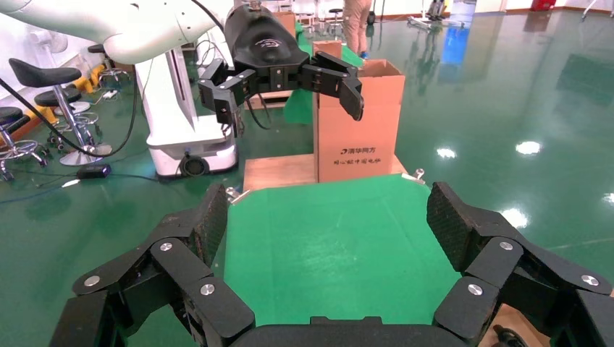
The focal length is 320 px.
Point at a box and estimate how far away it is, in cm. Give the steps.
Pixel: (355, 144)
Endpoints: (313, 121), (398, 121)
Size in pixels = 398 - 313 = 85 px
True size: about 42.5 cm
Distance from the camera = focal length * true size / size in pixels = 320 * 42.5 / 85 = 160.0 cm
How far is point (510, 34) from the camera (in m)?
4.681
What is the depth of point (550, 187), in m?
1.844
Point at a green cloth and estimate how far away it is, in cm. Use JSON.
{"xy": [335, 256], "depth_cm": 74.2}
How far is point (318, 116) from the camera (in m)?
1.552
